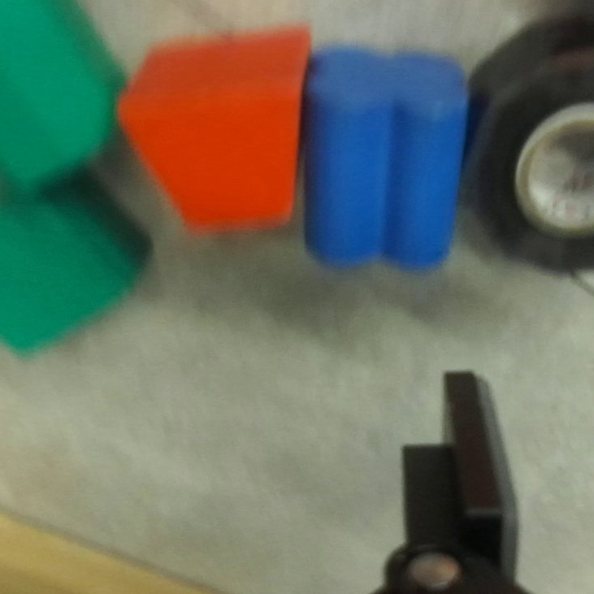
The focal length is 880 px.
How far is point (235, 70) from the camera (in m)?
0.190
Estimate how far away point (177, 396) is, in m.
0.288
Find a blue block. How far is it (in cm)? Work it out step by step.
Pixel: (386, 100)
Edges: (382, 254), (388, 56)
Span in the image = √((388 - 382)² + (254 - 56)²) = 198 px
Physical span ≈ 4.5 cm
Distance from the camera = focal length · physical span / span in the image = 880 · 4.5 / 198 = 20.0 cm
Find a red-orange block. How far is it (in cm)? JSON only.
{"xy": [213, 97], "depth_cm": 18.4}
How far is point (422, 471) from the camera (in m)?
0.132
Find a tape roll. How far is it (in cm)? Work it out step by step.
Pixel: (581, 145)
Edges: (578, 270), (589, 22)
Span in the image = √((589 - 578)² + (270 - 22)²) = 248 px
Physical span ≈ 5.8 cm
Distance from the camera = focal length · physical span / span in the image = 880 · 5.8 / 248 = 20.6 cm
